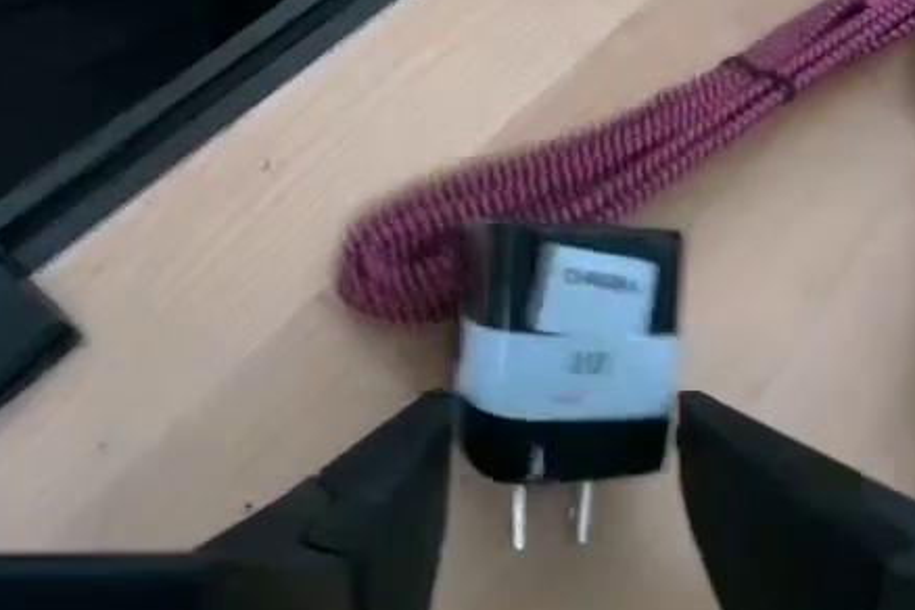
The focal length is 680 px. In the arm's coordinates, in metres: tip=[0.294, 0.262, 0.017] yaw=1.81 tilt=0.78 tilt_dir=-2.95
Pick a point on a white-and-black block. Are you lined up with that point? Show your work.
White-and-black block: pixel (569, 383)
Spot straight below the gripper: (560, 417)
Error right in the picture ≈ 0.000 m
Error up in the picture ≈ 0.003 m
Picture right, in the arm's axes = (cos(yaw), sin(yaw)) = (cos(1.81), sin(1.81)) = (-0.237, 0.972)
Picture up, in the arm's axes = (-sin(yaw), cos(yaw)) = (-0.972, -0.237)
Move = error right · picture right + error up · picture up = 0.000 · (-0.237, 0.972) + 0.003 · (-0.972, -0.237) = (-0.003, -0.001) m
Target = tip + move = (0.294, 0.262) + (-0.003, -0.001) = (0.291, 0.261) m
Length of the move = √((-0.003)² + (-0.001)²) = 0.003 m
Lined up (within 0.02 m)? 0.003 < 0.02, so yes
